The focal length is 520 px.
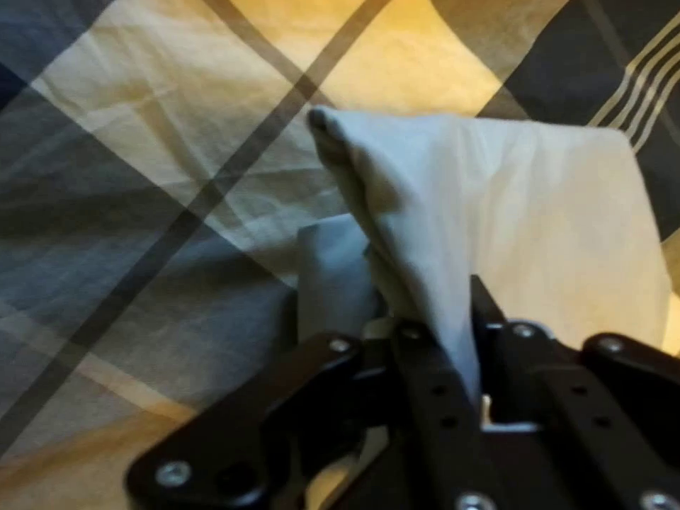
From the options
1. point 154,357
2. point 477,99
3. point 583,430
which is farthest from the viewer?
point 477,99

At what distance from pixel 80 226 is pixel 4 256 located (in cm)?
3.0

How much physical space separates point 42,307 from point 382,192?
0.160m

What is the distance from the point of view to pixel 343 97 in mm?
251

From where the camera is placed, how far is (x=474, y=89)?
0.277 meters

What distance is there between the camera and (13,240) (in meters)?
0.206

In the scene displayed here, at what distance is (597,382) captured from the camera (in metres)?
0.100

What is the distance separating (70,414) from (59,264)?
6.4 centimetres

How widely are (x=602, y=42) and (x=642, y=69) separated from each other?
0.036 metres

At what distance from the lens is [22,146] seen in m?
0.203

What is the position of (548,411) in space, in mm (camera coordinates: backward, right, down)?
(-97, 39, 29)

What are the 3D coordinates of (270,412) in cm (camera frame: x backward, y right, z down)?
(-9.6, -1.3, 2.9)

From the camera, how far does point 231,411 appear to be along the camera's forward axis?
97 mm

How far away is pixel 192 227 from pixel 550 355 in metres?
0.165

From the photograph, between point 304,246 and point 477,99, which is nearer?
point 304,246

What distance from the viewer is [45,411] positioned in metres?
0.216

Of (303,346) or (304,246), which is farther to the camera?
(304,246)

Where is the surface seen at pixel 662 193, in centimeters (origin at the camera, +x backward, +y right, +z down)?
(-33.5, 20.8, -4.0)

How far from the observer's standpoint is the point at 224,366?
0.799 feet

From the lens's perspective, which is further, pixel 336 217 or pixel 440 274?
pixel 336 217

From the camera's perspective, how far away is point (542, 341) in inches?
4.86

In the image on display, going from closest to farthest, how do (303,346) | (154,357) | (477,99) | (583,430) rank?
1. (583,430)
2. (303,346)
3. (154,357)
4. (477,99)

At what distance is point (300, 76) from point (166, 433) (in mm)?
175
